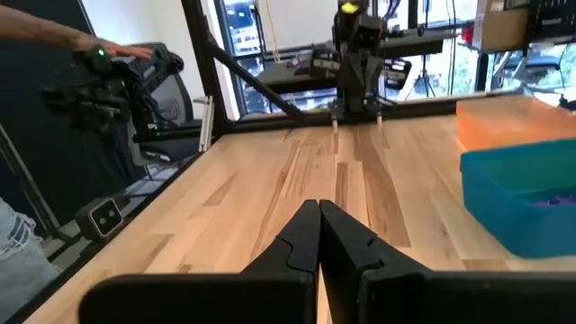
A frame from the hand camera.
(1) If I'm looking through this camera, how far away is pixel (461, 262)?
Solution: Along the camera's viewing axis, pixel (461, 262) is 29.1 cm out.
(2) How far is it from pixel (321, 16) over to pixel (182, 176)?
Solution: In the real scene, pixel (321, 16) and pixel (182, 176) are separated by 287.0 cm, point to point.
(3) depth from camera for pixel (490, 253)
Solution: Pixel (490, 253) has a depth from the camera of 29.5 cm.
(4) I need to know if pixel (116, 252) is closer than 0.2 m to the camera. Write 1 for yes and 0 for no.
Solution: 0
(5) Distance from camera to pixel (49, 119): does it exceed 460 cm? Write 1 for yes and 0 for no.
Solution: 0
